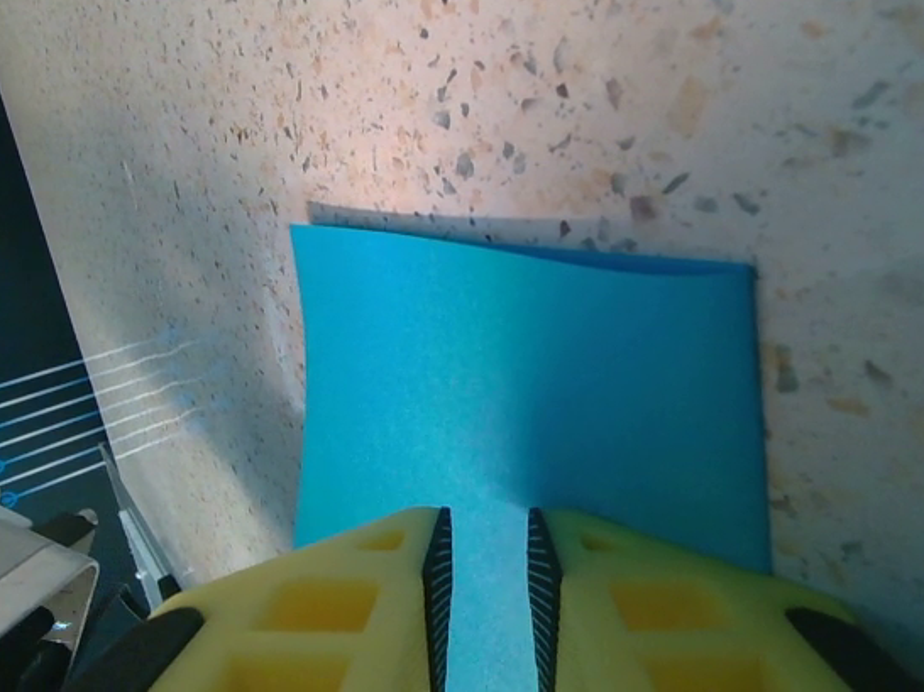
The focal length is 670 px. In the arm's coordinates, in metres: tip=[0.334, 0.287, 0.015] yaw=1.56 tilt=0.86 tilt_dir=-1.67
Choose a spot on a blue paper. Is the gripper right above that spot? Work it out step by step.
Blue paper: at (491, 383)
Where the gripper would land: (527, 515)
Offset right in the picture ~ -0.007 m
Offset up in the picture ~ 0.019 m
Picture right, in the arm's axes = (cos(yaw), sin(yaw)) = (cos(1.56), sin(1.56)) = (0.011, 1.000)
Picture up, in the arm's axes = (-sin(yaw), cos(yaw)) = (-1.000, 0.011)
Move = offset right * picture right + offset up * picture up = -0.007 * (0.011, 1.000) + 0.019 * (-1.000, 0.011) = (-0.019, -0.007) m
Target = tip + move = (0.334, 0.287) + (-0.019, -0.007) = (0.315, 0.280) m
Length of the move = sqrt((-0.019)**2 + (-0.007)**2) = 0.02025 m
Lined up (within 0.02 m)? 0.02025 >= 0.02, so no
